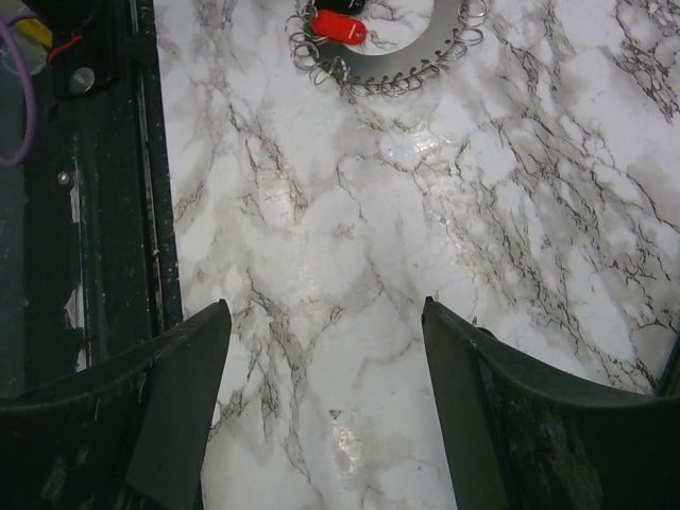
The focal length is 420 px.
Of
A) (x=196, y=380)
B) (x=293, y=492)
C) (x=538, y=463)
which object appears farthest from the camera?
(x=293, y=492)

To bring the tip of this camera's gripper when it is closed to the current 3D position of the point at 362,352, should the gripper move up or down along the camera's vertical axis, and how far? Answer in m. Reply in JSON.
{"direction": "down", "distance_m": 0.046}

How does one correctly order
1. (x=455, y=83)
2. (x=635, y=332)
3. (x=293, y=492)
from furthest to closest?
(x=455, y=83) → (x=293, y=492) → (x=635, y=332)

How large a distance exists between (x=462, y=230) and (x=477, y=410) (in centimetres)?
21.5

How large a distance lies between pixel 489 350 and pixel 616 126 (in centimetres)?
26.7

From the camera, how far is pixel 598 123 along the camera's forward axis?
0.288 meters

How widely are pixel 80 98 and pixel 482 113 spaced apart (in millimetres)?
381

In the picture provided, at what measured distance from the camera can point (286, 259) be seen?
32.0 cm

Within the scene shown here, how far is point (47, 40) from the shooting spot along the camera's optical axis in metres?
0.436

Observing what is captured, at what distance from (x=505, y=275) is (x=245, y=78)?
27.5 cm

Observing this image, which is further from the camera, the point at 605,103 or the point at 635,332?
the point at 605,103

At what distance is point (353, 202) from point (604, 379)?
20.2 centimetres

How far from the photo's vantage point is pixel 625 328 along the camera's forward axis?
10.10 inches

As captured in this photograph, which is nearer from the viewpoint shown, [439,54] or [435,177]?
[435,177]

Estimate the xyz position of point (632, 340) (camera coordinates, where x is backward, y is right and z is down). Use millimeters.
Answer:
(-254, 179, 51)

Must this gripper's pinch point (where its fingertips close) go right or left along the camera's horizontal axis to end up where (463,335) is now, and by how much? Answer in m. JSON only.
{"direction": "right", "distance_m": 0.038}

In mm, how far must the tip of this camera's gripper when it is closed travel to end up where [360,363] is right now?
152

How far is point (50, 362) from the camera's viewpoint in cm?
34.6

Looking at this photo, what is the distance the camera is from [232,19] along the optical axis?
15.28 inches

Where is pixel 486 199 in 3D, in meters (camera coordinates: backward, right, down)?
(-0.295, 0.101, -0.041)

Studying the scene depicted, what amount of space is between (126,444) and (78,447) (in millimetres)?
16

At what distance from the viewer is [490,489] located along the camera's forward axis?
3.40 inches

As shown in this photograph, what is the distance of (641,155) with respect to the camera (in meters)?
0.277

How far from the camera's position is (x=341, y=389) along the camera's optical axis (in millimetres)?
289

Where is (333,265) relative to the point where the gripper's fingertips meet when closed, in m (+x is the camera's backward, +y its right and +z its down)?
(-0.161, -0.001, -0.014)

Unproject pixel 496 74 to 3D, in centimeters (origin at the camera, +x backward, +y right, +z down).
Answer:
(-31.4, 11.7, -13.8)

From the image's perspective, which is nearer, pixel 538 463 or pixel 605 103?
pixel 538 463
